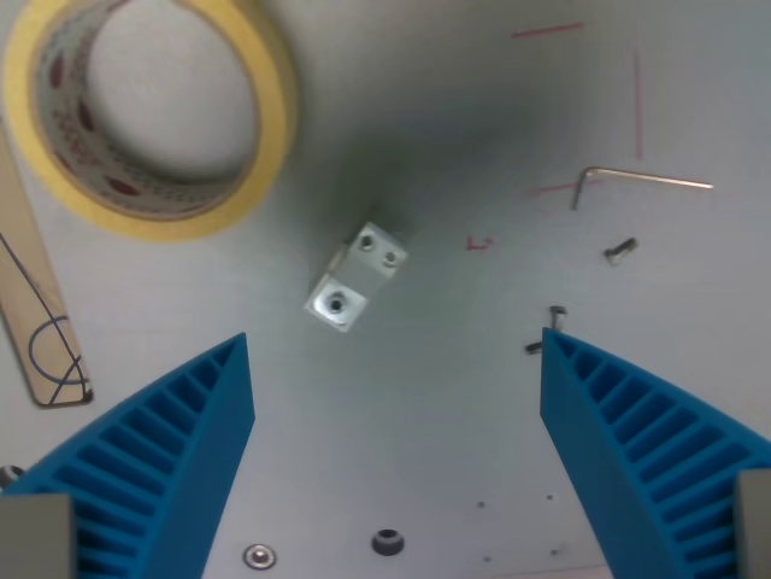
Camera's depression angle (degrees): 68
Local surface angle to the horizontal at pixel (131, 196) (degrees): 89
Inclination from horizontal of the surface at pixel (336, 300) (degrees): 1
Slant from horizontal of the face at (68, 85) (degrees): 88
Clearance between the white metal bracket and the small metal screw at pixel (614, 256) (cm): 9.3
